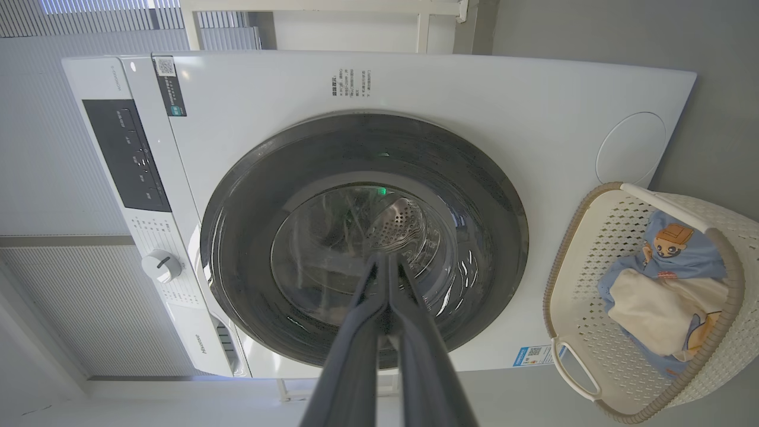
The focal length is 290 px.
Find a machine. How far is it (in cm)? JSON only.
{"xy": [542, 213], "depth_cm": 43.6}
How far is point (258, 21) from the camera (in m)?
1.03
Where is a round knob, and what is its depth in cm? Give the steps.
Location: (161, 265)
Edges: (151, 251), (172, 279)
Size in pixels = √((172 − 151)² + (279 − 251)²) = 35 px
True size ≈ 5.2 cm
Depth = focal length × true size / size in pixels = 290 × 5.2 / 35 = 43.1 cm
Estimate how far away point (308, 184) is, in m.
0.37
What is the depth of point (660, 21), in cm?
41.5
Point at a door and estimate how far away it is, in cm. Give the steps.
Location: (236, 236)
Edges: (209, 254), (524, 216)
Size in pixels = √((524 − 209)² + (254 − 216)²) = 317 px
True size ≈ 41.8 cm
Depth = focal length × true size / size in pixels = 290 × 41.8 / 317 = 38.2 cm
